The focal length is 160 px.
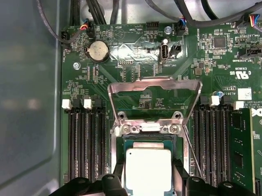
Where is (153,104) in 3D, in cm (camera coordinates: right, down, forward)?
(2.3, 0.4, 16.2)

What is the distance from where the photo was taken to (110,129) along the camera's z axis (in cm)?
16.1

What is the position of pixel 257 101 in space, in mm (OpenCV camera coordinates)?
(124, 1, 157)

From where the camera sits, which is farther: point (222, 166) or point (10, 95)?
point (222, 166)

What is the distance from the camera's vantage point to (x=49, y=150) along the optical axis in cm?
14.8

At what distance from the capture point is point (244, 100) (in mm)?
158

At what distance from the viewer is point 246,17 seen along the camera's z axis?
0.148 metres

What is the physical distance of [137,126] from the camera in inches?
6.23

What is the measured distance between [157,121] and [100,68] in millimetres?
79

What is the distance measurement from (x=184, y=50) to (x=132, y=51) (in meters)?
0.053

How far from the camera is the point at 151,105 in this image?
162 millimetres

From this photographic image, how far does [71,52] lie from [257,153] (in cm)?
21.1

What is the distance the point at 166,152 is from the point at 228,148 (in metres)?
0.059

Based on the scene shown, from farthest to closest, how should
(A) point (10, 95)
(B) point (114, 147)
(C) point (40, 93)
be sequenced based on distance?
(B) point (114, 147), (C) point (40, 93), (A) point (10, 95)

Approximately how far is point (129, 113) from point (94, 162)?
0.196 ft

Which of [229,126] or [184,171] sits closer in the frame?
[184,171]

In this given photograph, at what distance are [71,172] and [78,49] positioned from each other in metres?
0.126

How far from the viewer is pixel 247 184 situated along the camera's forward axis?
0.422 feet

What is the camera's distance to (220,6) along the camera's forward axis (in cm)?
17.6

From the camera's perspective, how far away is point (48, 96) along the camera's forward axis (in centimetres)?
14.8

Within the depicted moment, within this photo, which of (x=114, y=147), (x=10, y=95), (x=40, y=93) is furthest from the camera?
(x=114, y=147)

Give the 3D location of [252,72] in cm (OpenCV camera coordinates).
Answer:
(12.1, -2.9, 15.9)
